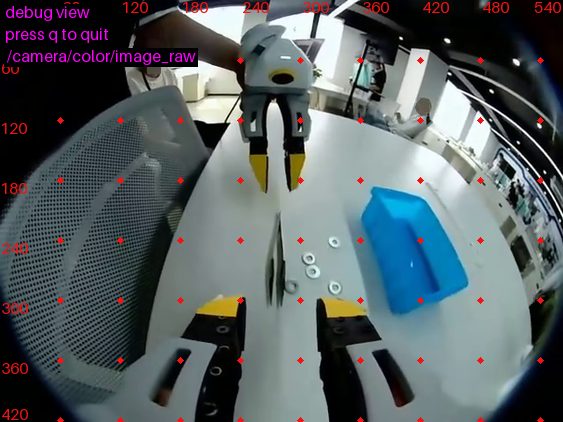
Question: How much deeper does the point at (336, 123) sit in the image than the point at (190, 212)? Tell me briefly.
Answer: 397mm behind.

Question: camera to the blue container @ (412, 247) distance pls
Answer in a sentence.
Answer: It's 235mm away.

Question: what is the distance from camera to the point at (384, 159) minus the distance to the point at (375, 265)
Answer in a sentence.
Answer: That's about 252mm.

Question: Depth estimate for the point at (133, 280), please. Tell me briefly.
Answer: About 142mm from the camera.

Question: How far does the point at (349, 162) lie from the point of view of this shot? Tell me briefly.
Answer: Maybe 392mm.

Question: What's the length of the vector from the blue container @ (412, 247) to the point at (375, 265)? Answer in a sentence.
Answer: It's about 90mm.

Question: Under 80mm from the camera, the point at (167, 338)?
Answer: No

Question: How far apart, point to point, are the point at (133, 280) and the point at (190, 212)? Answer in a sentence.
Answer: They're about 112mm apart.

